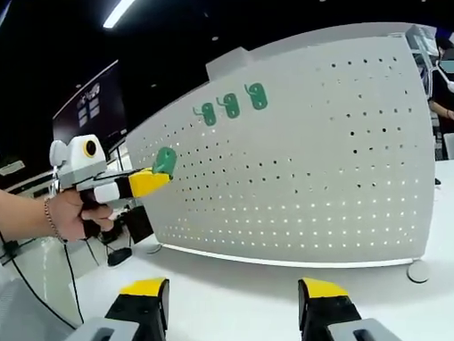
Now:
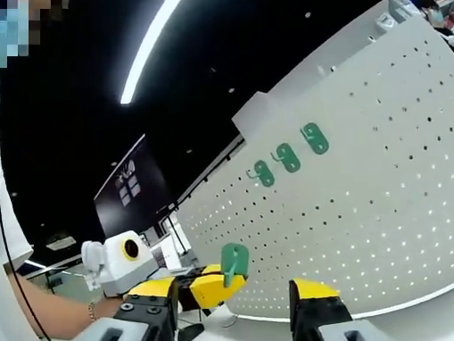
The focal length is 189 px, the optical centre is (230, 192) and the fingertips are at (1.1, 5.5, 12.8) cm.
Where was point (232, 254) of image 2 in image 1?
[164, 156]
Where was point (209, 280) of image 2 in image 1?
[143, 173]
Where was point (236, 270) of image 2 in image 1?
[164, 168]
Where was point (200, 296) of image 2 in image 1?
[134, 184]
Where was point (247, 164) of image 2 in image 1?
[196, 103]
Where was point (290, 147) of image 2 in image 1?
[236, 98]
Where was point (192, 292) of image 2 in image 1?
[129, 180]
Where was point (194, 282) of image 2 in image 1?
[133, 174]
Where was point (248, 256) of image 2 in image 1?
[175, 161]
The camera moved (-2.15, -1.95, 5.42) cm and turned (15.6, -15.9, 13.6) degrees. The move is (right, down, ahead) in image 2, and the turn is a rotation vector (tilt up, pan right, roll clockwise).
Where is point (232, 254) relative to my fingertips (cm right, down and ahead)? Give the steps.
Same point in image 1: (164, 156)
Lens distortion: too large to triangulate
Depth ≈ 16.0 cm
Right of the camera ≈ 0.3 cm
Down from the camera ≈ 5.5 cm
Offset = (right, down, depth) − fingertips = (0.3, 5.5, 16.0) − (1.1, 5.5, 12.8) = (-0.8, 0.0, 3.2) cm
Would closing now pinch that exact spot? no
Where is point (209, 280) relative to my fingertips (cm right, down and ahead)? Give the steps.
Same point in image 1: (143, 173)
Lens distortion: too large to triangulate
Depth ≈ 15.5 cm
Right of the camera ≈ -1.9 cm
Down from the camera ≈ 7.9 cm
Offset = (right, down, depth) − fingertips = (-1.9, 7.9, 15.5) − (1.1, 5.5, 12.8) = (-3.0, 2.4, 2.7) cm
Would closing now pinch that exact spot? no
